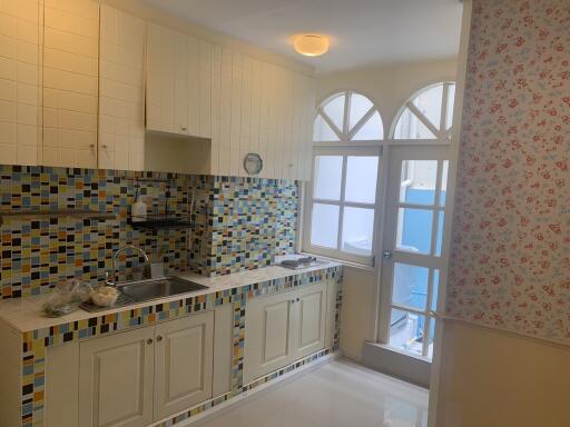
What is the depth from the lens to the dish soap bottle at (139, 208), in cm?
290.0
